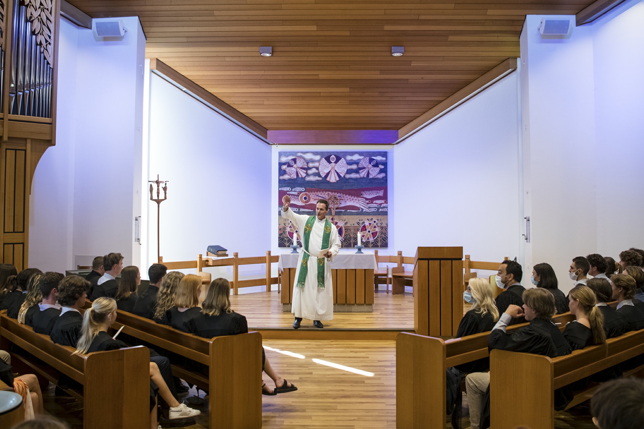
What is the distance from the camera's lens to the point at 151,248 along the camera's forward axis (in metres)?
9.09

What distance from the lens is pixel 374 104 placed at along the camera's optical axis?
1067 centimetres

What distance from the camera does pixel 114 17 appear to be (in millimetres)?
7578

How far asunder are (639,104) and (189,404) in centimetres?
591

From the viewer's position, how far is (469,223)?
9.84 metres

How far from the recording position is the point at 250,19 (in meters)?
7.51

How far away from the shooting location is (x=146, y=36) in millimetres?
8068

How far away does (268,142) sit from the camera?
1199 centimetres

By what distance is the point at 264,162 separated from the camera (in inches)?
466

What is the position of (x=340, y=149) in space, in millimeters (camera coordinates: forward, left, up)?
(12042, -383, 1343)

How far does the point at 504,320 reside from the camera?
12.1 feet

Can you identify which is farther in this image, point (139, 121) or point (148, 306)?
point (139, 121)

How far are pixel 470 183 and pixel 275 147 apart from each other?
4.24 m

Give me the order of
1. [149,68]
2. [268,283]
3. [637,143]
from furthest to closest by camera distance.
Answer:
[268,283]
[149,68]
[637,143]

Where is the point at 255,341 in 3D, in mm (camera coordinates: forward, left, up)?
(4154, 467, -891)

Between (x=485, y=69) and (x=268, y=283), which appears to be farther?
(x=268, y=283)

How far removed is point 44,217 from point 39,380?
106 inches

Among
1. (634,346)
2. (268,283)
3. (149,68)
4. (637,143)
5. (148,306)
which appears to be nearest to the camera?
(634,346)

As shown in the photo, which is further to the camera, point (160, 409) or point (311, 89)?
point (311, 89)

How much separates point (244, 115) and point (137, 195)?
4033 millimetres

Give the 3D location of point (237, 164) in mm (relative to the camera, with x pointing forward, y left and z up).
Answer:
(11092, 1609, 957)

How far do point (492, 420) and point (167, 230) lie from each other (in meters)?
6.84

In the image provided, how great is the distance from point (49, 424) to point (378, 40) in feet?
24.1
